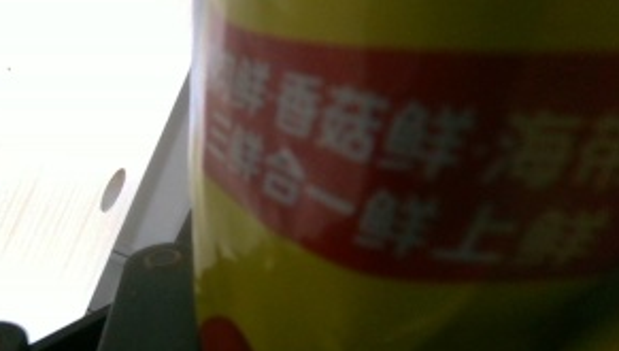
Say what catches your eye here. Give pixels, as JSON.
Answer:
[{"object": "yellow pouch", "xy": [488, 24]}]

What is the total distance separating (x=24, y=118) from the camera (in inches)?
11.68

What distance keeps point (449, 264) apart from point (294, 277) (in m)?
0.02

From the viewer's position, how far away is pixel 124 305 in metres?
0.07

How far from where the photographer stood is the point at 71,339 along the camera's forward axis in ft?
0.25

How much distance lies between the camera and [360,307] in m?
0.06

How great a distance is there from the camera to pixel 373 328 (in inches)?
2.30

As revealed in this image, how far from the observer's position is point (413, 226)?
0.06 m

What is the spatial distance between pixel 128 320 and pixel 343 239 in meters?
0.04

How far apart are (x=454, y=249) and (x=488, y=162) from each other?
11 mm

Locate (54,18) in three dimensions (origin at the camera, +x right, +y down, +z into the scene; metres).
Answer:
(-0.162, -0.100, 0.283)

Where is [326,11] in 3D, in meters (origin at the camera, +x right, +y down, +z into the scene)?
(0.002, -0.018, 0.050)

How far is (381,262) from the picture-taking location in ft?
0.18

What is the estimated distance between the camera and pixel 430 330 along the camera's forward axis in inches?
2.29
